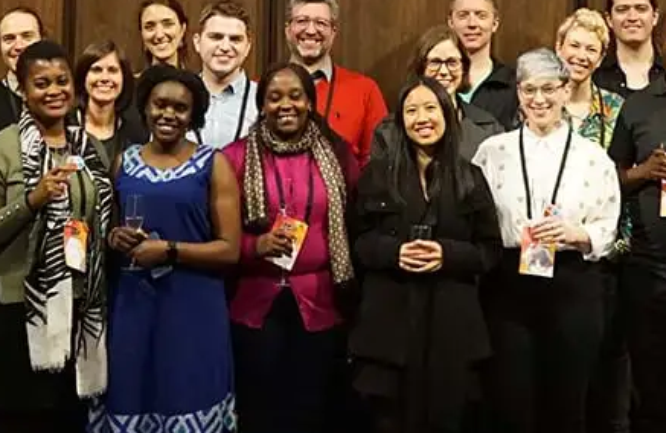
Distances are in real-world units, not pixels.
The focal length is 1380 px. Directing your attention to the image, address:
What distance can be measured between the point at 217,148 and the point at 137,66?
1.52 metres

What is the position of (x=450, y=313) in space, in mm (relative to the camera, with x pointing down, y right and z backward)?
(252, 305, -3584)

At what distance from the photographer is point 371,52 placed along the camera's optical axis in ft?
18.3

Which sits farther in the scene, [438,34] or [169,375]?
[438,34]

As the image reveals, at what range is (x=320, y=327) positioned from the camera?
3.64 m

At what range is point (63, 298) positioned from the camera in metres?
3.44

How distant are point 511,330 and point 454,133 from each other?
544 mm

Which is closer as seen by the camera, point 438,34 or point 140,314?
point 140,314

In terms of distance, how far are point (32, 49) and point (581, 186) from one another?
1476mm

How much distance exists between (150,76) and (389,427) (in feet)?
3.65

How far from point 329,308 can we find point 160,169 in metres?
0.58

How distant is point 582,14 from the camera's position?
4303mm

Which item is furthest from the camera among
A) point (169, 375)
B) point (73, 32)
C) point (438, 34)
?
point (73, 32)

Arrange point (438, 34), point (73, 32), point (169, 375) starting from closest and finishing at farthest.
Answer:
1. point (169, 375)
2. point (438, 34)
3. point (73, 32)

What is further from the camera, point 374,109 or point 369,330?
point 374,109

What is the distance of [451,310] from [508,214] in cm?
32

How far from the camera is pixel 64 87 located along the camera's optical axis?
353cm

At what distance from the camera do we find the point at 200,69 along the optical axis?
5.20m

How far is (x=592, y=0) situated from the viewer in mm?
5566

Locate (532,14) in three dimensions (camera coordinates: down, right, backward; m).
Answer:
(-0.81, 0.80, -5.59)

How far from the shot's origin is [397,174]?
144 inches

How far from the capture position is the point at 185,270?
352 centimetres

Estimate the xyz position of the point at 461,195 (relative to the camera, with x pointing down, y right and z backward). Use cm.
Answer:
(-5, 33, -361)
